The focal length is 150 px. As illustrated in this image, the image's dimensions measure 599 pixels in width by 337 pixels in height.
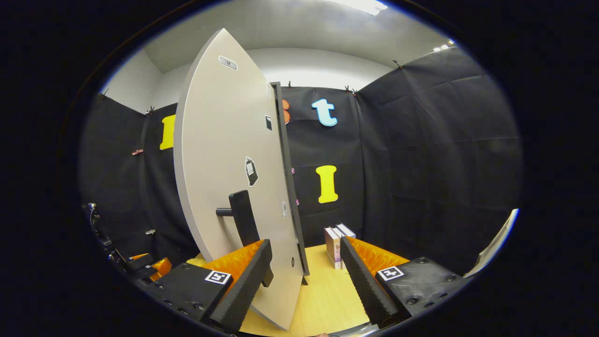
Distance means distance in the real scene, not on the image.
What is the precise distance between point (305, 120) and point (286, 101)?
227 millimetres

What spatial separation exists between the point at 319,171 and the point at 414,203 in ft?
2.389

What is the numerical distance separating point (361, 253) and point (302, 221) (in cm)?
104.4

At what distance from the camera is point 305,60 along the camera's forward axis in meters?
1.112

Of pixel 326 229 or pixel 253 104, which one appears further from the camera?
pixel 326 229

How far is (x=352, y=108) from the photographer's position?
1.175m

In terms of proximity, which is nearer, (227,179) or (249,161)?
(227,179)

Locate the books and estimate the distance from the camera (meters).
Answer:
(334, 245), 0.597 meters

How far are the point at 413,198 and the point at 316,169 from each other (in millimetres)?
729

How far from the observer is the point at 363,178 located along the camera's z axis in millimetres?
1195

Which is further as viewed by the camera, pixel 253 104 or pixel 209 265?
pixel 253 104

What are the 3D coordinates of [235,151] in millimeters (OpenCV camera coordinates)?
(-93, -34, 197)

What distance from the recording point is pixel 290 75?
3.539 ft

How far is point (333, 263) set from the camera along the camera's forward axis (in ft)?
2.100

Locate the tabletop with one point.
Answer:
(323, 299)

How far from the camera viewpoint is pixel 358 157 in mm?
1181

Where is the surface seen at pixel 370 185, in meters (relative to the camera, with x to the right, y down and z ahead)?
(0.584, 0.121, 1.134)

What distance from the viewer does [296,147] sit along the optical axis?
1054 mm

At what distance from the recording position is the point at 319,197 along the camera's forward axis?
3.631 feet
